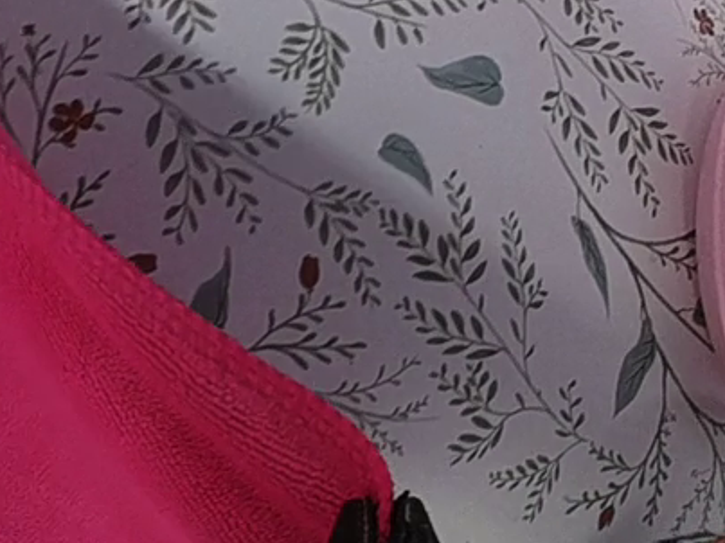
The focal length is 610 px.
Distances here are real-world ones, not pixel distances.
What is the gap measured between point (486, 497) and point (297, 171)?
0.419 ft

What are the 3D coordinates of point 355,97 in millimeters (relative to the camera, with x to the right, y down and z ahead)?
(-2, -55, 190)

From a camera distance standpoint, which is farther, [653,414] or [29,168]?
[653,414]

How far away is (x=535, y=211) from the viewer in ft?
0.689

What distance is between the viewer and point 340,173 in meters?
0.188

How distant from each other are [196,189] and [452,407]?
0.107 m

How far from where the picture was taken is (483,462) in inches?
7.98

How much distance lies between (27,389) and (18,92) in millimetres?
86

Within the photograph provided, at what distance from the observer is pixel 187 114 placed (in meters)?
0.173

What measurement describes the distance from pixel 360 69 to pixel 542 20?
79mm

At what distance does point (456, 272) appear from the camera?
0.200 meters

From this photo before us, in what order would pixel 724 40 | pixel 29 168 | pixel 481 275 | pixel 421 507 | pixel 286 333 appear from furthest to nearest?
pixel 724 40
pixel 481 275
pixel 286 333
pixel 29 168
pixel 421 507

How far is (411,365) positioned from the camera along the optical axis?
0.638ft

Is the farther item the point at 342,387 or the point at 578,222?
the point at 578,222

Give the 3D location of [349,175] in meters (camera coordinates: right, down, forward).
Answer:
(-0.004, -0.030, 0.189)

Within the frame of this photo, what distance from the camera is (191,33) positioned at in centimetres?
17.3

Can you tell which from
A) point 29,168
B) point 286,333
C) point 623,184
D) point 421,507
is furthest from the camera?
point 623,184

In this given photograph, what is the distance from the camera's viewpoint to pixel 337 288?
0.187 m

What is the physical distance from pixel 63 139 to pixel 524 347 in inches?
6.45

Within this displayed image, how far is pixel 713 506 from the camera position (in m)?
0.241

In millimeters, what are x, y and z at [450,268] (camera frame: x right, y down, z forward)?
(29, -1, 199)

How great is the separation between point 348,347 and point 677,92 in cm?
18.0

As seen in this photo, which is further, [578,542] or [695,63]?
[695,63]
